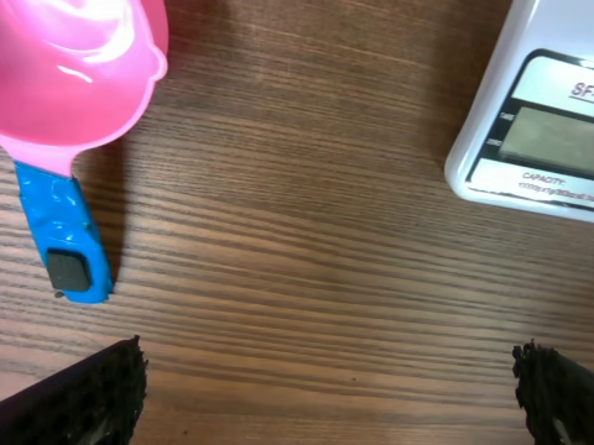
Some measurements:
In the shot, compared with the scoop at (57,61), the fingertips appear lower.
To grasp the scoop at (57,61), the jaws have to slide left.
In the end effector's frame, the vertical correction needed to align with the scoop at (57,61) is 0.062 meters up.
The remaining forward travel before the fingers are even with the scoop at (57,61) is 0.074 meters.
